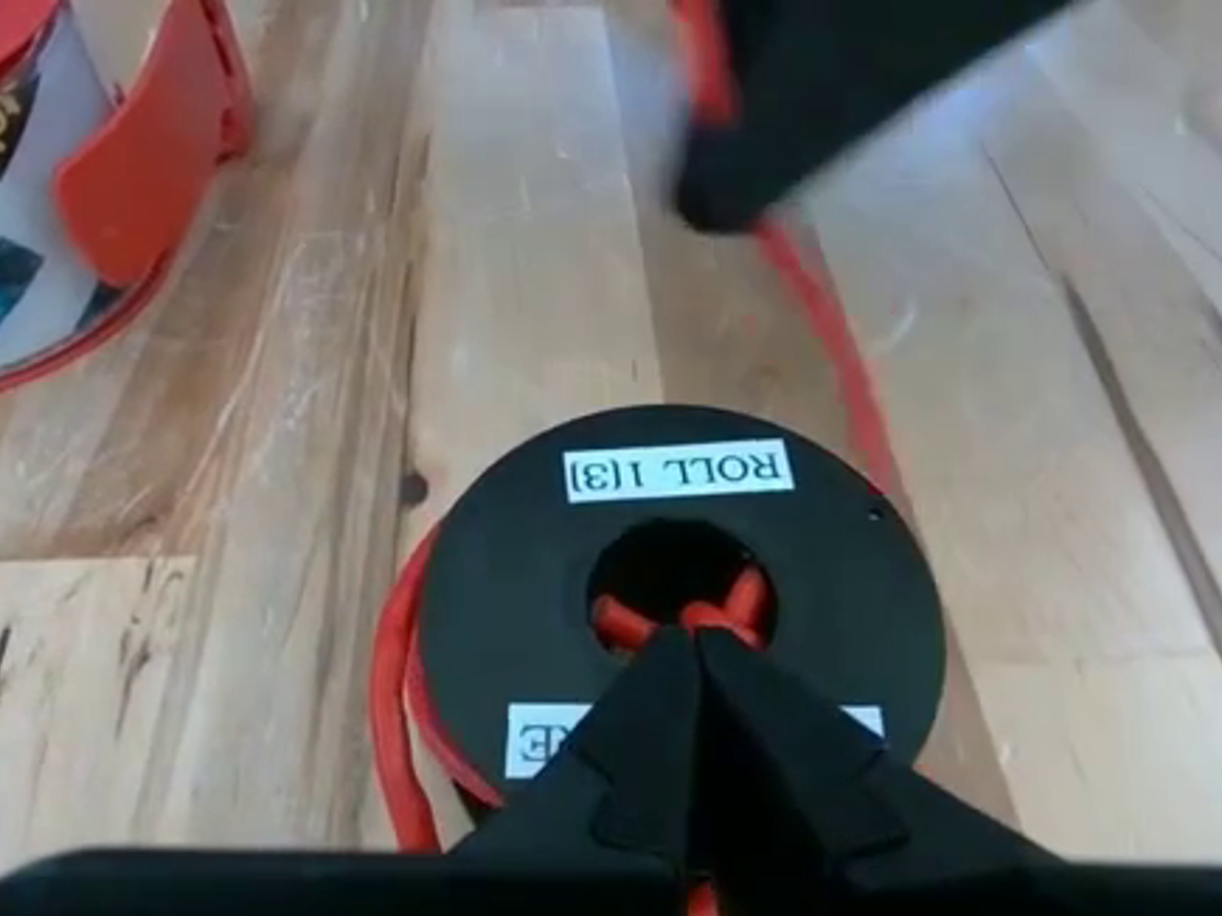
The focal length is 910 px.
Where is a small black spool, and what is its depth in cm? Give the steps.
Pixel: (535, 552)
Edges: (419, 628), (924, 566)
Size in pixels = √((924 - 419)² + (628 - 566)²) = 509 px
Physical size ≈ 6.5 cm
Distance = focal length · physical size / size in pixels = 910 · 6.5 / 509 = 11.6 cm
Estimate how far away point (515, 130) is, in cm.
24.3
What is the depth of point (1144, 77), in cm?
26.3
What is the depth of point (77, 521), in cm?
16.7
